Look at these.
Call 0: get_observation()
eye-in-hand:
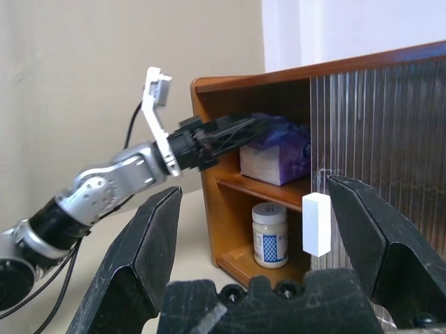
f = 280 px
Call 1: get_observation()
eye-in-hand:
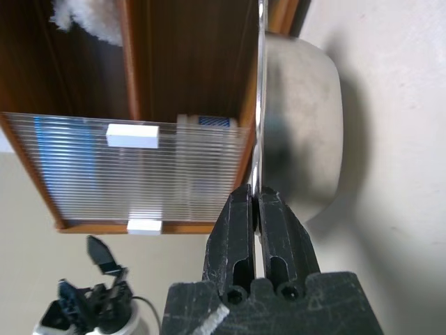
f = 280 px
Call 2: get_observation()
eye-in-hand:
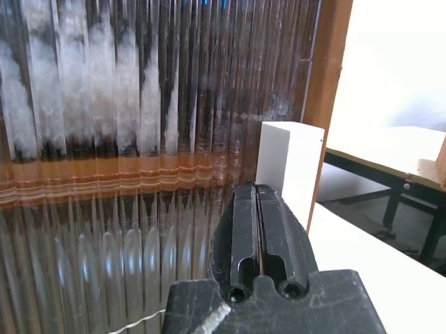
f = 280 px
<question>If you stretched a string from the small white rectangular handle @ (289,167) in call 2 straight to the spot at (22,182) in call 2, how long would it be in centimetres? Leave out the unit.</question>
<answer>10.8</answer>
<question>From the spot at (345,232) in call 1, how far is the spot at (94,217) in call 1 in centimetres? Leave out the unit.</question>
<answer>43.7</answer>
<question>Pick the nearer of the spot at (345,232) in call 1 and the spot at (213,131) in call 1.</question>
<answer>spot at (345,232) in call 1</answer>
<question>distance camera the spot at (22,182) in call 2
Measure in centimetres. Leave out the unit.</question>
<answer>10.7</answer>
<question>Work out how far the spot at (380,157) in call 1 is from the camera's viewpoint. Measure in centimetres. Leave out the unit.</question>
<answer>14.3</answer>
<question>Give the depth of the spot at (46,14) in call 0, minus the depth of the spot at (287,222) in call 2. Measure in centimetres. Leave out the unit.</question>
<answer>53.5</answer>
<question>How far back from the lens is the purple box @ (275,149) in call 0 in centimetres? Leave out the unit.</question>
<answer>35.3</answer>
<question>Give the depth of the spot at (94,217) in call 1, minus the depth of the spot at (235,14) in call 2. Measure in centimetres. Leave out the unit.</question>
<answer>36.0</answer>
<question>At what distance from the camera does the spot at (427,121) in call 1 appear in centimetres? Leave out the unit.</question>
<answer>11.6</answer>
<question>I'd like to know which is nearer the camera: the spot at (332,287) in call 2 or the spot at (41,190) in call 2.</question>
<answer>spot at (332,287) in call 2</answer>
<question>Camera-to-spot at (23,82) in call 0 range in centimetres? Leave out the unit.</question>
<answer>62.3</answer>
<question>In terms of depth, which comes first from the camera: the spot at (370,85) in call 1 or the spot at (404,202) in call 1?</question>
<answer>spot at (404,202) in call 1</answer>
